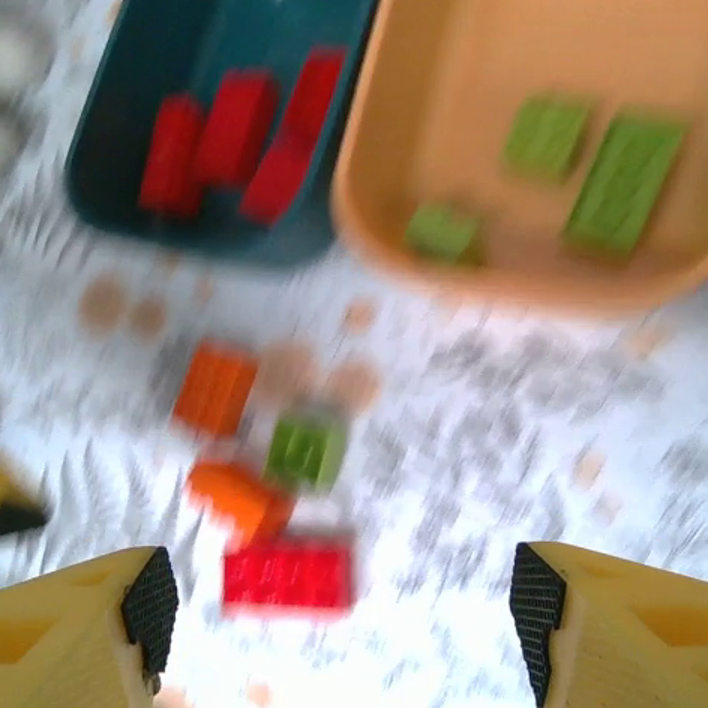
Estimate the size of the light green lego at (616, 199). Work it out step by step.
Physical size ≈ 6.5 cm
Endpoints: (596, 247), (653, 118)
Apparent size = √((653 - 596)² + (247 - 118)²) = 141 px
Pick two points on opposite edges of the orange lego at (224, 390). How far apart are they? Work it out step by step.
Physical size ≈ 3.5 cm
Endpoints: (187, 377), (246, 399)
Apparent size = √((246 - 187)² + (399 - 377)²) = 63 px
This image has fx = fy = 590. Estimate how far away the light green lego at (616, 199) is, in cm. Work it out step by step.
Distance = focal length × physical size / apparent size = 590 × 6.5 / 141 = 27.2 cm
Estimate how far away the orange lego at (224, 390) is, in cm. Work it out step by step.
Distance = focal length × physical size / apparent size = 590 × 3.5 / 63 = 32.8 cm
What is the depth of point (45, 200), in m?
0.433
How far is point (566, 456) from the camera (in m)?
0.263
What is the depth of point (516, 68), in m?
0.309
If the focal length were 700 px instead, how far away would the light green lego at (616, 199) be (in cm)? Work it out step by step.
Distance = focal length × physical size / apparent size = 700 × 6.5 / 141 = 32.3 cm
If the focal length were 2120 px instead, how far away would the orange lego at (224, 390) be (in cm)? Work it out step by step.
Distance = focal length × physical size / apparent size = 2120 × 3.5 / 63 = 117.8 cm
